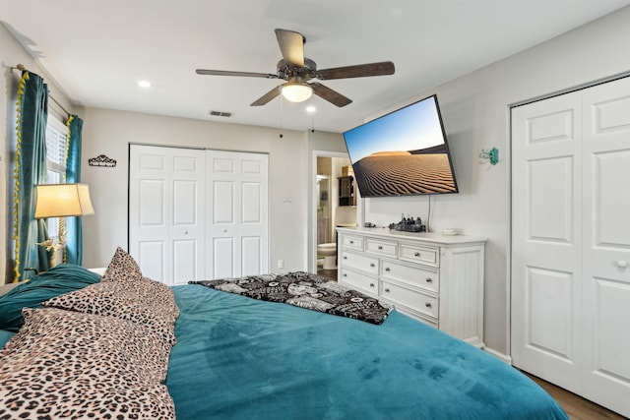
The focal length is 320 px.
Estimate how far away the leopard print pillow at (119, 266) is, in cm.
180.7
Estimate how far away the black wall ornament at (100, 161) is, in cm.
402.0
